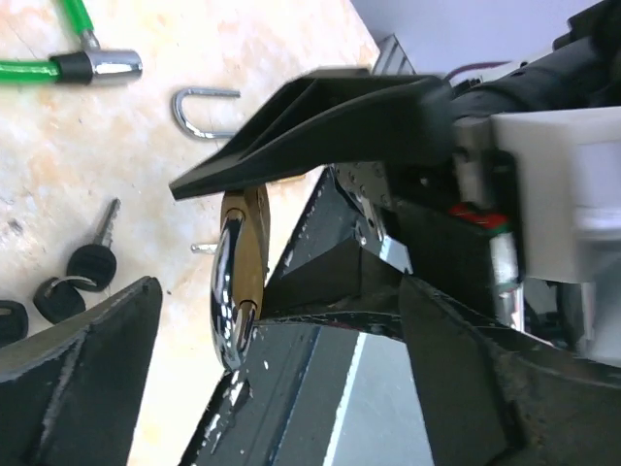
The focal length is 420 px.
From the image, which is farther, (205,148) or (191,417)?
(205,148)

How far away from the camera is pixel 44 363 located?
73 millimetres

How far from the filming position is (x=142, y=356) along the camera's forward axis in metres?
0.129

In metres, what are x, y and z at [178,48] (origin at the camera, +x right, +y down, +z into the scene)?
(-0.111, -0.155, 0.342)

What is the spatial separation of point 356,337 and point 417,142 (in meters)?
0.331

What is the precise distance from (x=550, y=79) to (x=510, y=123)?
66mm

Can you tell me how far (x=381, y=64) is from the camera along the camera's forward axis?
2.189ft

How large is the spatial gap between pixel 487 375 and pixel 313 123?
0.091 meters

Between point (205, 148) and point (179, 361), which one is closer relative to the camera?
point (179, 361)

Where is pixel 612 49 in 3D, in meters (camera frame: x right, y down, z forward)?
(0.125, -0.076, 0.182)

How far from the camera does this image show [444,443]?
108mm

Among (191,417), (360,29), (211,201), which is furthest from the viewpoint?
(360,29)

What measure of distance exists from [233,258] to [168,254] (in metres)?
0.156

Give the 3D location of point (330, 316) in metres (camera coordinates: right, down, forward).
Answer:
(0.008, 0.037, 0.187)

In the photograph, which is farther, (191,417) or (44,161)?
(191,417)

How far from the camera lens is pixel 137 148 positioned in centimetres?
28.8

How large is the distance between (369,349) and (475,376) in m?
0.356

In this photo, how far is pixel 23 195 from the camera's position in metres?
0.223

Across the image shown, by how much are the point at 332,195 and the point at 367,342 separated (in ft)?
0.521

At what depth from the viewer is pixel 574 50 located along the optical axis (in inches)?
7.30

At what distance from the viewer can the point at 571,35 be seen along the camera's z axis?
22.7 centimetres

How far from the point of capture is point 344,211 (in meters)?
0.472

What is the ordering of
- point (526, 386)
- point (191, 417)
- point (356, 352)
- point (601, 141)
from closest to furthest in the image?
point (526, 386), point (601, 141), point (191, 417), point (356, 352)
